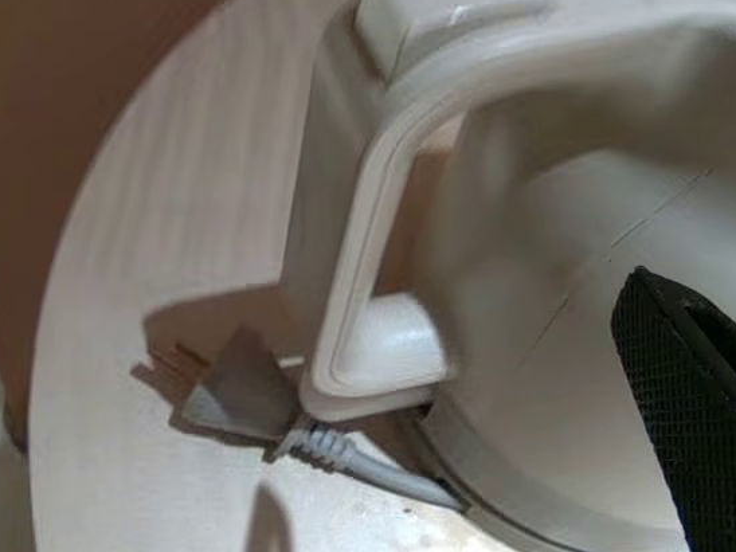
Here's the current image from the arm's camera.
Given the surface at (x=110, y=474) and the surface at (x=190, y=100), the farther one from the lens is the surface at (x=190, y=100).
Between the surface at (x=259, y=153) and the surface at (x=230, y=493), the one more in the foreground is the surface at (x=230, y=493).
In the depth comparison of the surface at (x=181, y=355) and the surface at (x=27, y=177), the closer one is the surface at (x=181, y=355).
In this image, the depth of the surface at (x=223, y=16) is roughly 40 cm.
The segment joining the surface at (x=223, y=16) and the surface at (x=181, y=355) has a length of 17 cm.
